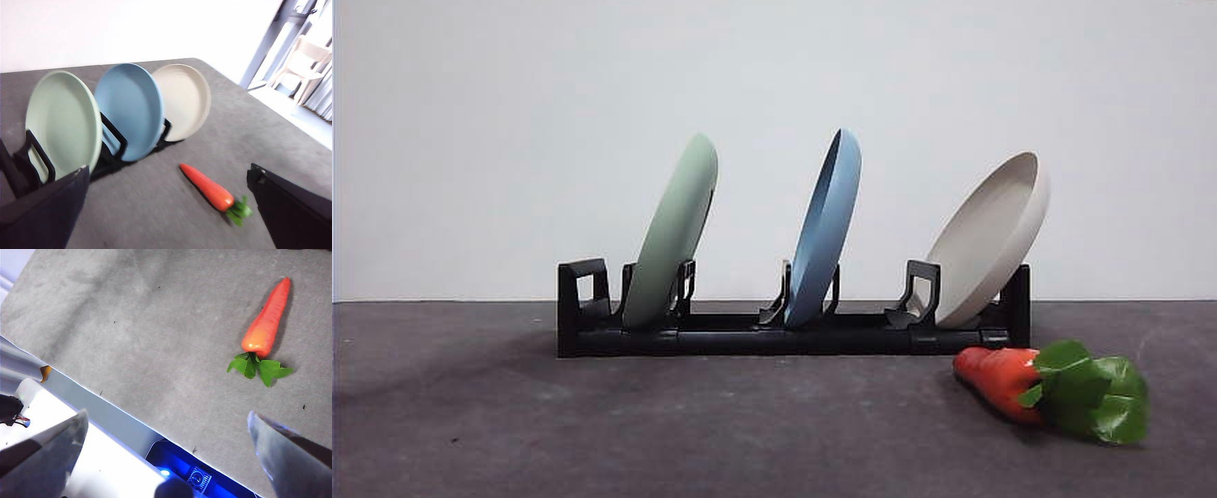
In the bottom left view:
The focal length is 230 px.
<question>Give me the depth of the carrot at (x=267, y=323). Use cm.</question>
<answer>~34.3 centimeters.</answer>
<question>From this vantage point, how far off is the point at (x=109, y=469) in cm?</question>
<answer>~40.4 centimeters.</answer>
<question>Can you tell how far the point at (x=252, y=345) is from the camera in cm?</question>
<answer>~33.6 centimeters.</answer>
